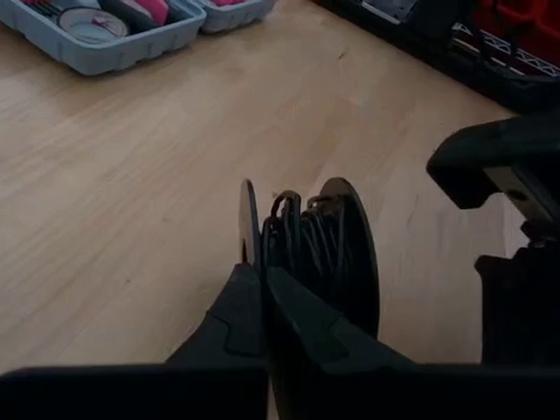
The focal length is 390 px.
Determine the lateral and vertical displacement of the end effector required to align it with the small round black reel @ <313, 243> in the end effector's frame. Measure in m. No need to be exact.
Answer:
Right by 0.02 m and up by 0.00 m
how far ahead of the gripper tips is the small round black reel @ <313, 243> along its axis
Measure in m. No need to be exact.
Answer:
Approx. 0.02 m
